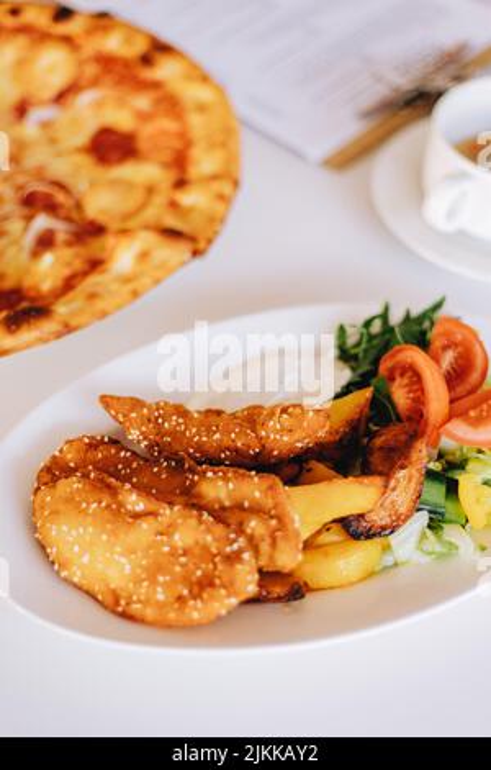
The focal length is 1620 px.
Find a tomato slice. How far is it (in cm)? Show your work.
Pixel: (416, 389)
Edges: (396, 348), (437, 430)
Apparent span = √((437 − 396)² + (430 − 348)²) = 92 px
Actual span ≈ 5.1 cm
Depth = focal length × actual span / apparent span = 1620 × 5.1 / 92 = 89.8 cm
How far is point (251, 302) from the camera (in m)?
1.060
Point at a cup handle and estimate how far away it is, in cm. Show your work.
Pixel: (449, 203)
Edges: (436, 228), (465, 174)
Apparent span = √((465 − 436)² + (228 − 174)²) = 61 px
Actual span ≈ 3.9 cm
Depth = focal length × actual span / apparent span = 1620 × 3.9 / 61 = 103.6 cm
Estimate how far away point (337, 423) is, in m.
0.879
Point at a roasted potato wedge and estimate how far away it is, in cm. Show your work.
Pixel: (393, 497)
Edges: (364, 539), (426, 446)
Apparent span = √((426 − 364)² + (539 − 446)²) = 112 px
Actual span ≈ 5.8 cm
Depth = focal length × actual span / apparent span = 1620 × 5.8 / 112 = 83.9 cm
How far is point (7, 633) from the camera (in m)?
0.848
